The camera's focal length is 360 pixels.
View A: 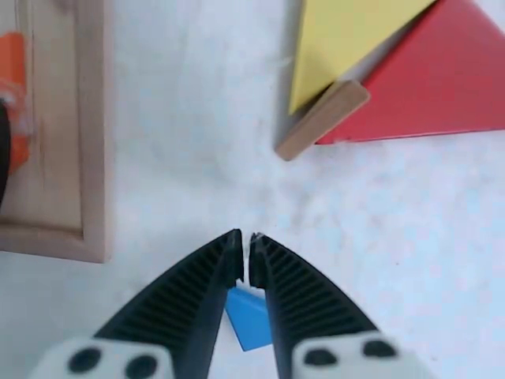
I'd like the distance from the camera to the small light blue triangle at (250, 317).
0.167m
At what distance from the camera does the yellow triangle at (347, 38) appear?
0.125m
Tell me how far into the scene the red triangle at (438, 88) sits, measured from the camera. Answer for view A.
0.129m
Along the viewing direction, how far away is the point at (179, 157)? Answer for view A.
0.150m
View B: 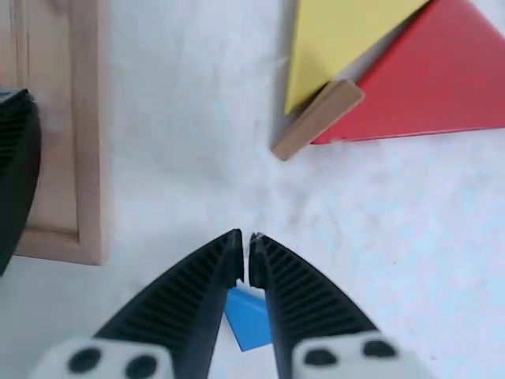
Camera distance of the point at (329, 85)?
0.124m
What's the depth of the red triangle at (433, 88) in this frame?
0.129m
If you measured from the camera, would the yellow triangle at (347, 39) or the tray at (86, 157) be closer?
the yellow triangle
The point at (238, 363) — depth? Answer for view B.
0.184m
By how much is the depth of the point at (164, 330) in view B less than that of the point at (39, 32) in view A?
0.053m
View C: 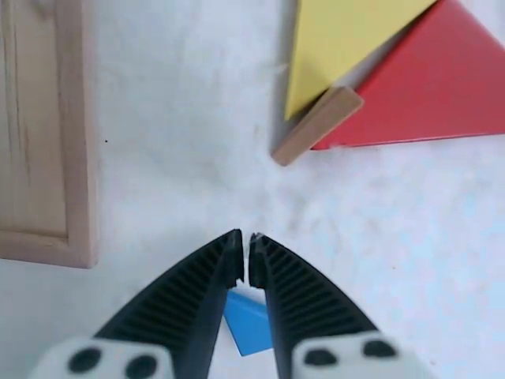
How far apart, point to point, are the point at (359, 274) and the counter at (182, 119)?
0.105m
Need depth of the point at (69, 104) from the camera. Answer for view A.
0.145m
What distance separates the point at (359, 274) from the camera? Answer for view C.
0.164m
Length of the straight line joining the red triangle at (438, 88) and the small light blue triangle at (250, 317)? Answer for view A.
0.123m
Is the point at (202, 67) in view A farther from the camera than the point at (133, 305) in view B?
yes
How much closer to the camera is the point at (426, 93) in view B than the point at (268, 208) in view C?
0.026m
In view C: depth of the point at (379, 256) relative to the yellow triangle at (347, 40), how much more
0.034m
